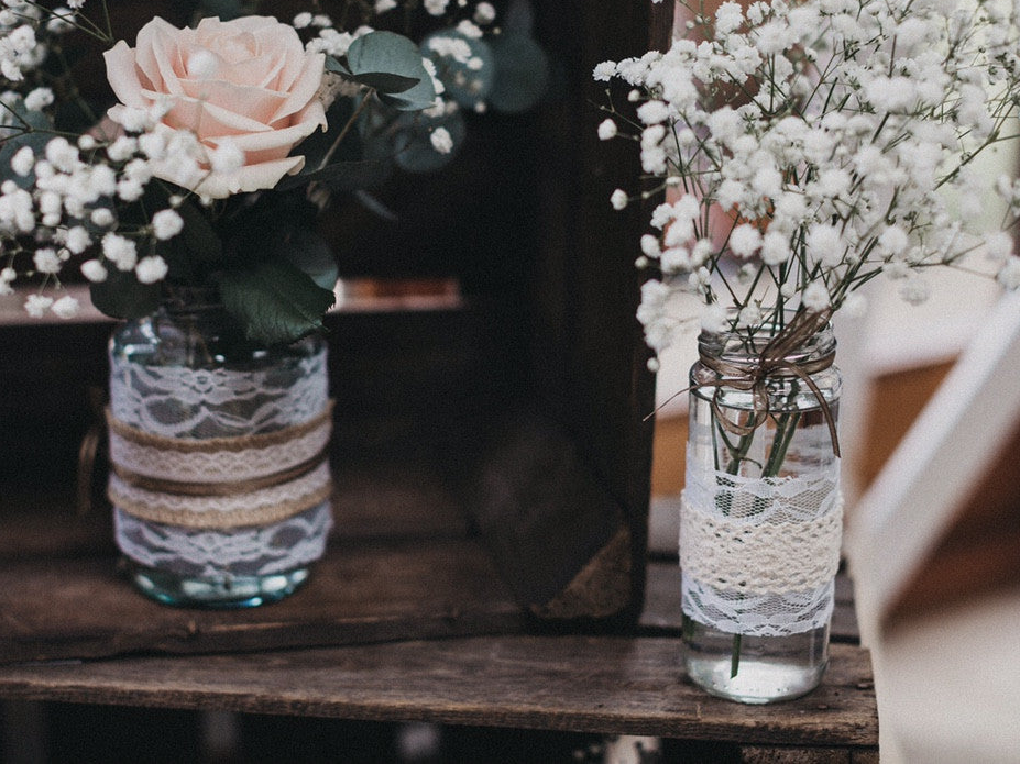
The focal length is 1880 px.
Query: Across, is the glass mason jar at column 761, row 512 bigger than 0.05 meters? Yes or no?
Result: yes
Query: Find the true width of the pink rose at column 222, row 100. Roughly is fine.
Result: ~0.09 meters
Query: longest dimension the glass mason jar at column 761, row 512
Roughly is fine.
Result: ~0.15 meters
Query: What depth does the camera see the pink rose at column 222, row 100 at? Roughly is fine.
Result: ~0.74 meters
